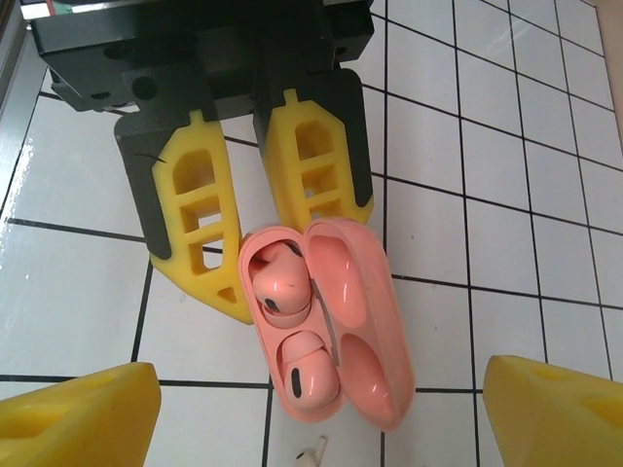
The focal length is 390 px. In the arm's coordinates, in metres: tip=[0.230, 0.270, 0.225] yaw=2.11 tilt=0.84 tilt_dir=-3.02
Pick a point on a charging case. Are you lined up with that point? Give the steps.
Charging case: at (353, 315)
Going straight down, the gripper lands at: (303, 377)
Error right in the picture ≈ 0.009 m
Error up in the picture ≈ 0.015 m
Picture right, in the arm's axes = (cos(yaw), sin(yaw)) = (cos(2.11), sin(2.11)) = (-0.513, 0.858)
Picture up, in the arm's axes = (-sin(yaw), cos(yaw)) = (-0.858, -0.513)
Move = error right × picture right + error up × picture up = 0.009 × (-0.513, 0.858) + 0.015 × (-0.858, -0.513) = (-0.017, 0.000) m
Target = tip + move = (0.230, 0.270) + (-0.017, 0.000) = (0.213, 0.270) m
Distance to move = √((-0.017)² + 0.000²) = 0.017 m
Lined up (within 0.02 m)? 0.017 < 0.02, so yes
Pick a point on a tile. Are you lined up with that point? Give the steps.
Tile: at (500, 233)
Going straight down, the gripper lands at: (303, 377)
Error right in the picture ≈ 0.316 m
Error up in the picture ≈ 0.129 m
Picture right, in the arm's axes = (cos(yaw), sin(yaw)) = (cos(2.11), sin(2.11)) = (-0.513, 0.858)
Picture up, in the arm's axes = (-sin(yaw), cos(yaw)) = (-0.858, -0.513)
Move = error right × picture right + error up × picture up = 0.316 × (-0.513, 0.858) + 0.129 × (-0.858, -0.513) = (-0.273, 0.205) m
Target = tip + move = (0.230, 0.270) + (-0.273, 0.205) = (-0.043, 0.475) m
Distance to move = √((-0.273)² + 0.205²) = 0.341 m
Lined up (within 0.02 m)? 0.341 ≥ 0.02, so no
